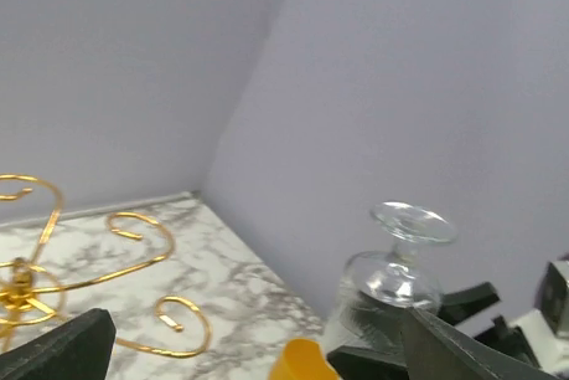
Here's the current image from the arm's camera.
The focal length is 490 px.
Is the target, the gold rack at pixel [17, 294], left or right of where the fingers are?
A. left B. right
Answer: A.
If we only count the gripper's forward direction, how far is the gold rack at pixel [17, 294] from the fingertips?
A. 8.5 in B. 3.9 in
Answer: B.
